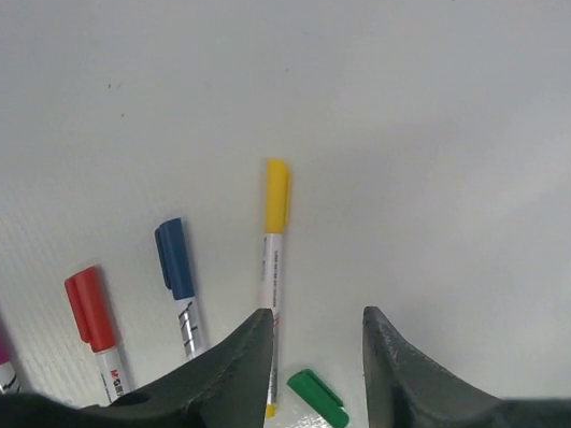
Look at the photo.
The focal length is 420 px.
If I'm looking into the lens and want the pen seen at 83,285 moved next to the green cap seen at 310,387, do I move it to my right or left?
Left
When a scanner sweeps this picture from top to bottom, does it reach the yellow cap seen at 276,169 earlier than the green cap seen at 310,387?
Yes
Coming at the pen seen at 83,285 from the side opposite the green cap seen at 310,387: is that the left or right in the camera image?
Left
